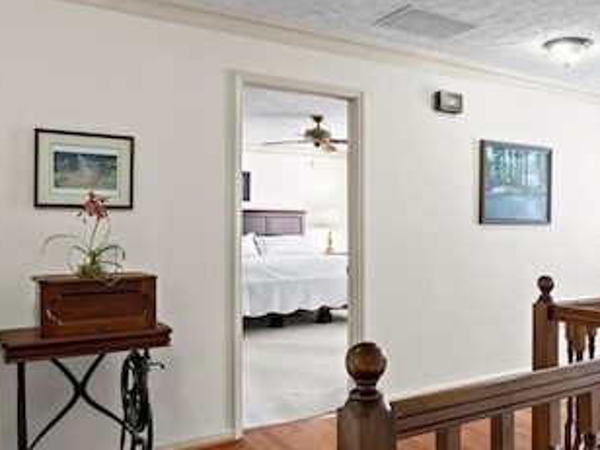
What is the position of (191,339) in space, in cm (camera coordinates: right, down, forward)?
(-56, 63, 360)

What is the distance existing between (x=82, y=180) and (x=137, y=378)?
999 millimetres

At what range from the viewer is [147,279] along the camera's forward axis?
3105 millimetres

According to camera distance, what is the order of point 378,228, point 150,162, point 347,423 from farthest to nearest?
1. point 378,228
2. point 150,162
3. point 347,423

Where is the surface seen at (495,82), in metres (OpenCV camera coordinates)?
(1.51, -1.09, 4.70)

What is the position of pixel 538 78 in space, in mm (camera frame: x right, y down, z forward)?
(1901, -1168, 4827)

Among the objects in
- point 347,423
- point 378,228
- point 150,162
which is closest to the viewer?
point 347,423

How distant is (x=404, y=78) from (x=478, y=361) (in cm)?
215

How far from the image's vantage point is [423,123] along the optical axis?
14.4ft

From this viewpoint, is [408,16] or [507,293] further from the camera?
[507,293]

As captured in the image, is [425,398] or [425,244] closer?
[425,398]

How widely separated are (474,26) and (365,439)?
9.94 ft

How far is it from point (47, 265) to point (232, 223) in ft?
3.09

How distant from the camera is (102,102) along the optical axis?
11.1 feet

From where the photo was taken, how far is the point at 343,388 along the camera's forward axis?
470 cm

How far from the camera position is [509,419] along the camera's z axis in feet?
4.78

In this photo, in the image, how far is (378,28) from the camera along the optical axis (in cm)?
381

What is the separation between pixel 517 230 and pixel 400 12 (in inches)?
84.4

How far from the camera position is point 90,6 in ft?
11.0

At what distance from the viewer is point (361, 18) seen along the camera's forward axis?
3.66 meters

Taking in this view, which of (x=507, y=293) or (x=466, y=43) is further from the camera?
(x=507, y=293)

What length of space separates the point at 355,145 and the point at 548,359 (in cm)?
184

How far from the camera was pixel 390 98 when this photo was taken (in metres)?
4.24
